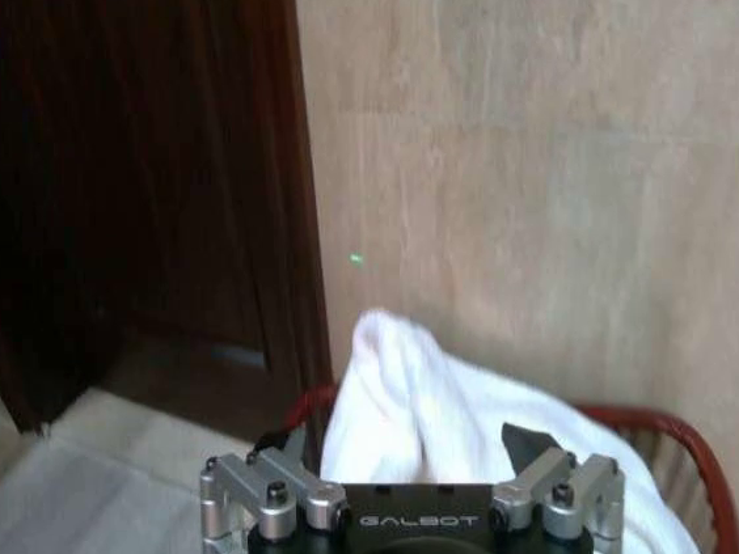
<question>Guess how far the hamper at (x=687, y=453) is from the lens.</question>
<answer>41.8 centimeters</answer>
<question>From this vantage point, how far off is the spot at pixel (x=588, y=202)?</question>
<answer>37.4 centimeters</answer>
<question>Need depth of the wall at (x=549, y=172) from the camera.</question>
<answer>37.7 centimeters</answer>
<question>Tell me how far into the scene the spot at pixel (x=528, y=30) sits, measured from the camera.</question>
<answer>34.5 centimeters</answer>
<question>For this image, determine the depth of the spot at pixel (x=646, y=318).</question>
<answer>39.2 centimeters</answer>
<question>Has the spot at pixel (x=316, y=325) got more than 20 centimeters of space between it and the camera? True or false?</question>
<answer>true</answer>
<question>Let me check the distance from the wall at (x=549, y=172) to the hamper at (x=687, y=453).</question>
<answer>27.0 centimeters</answer>
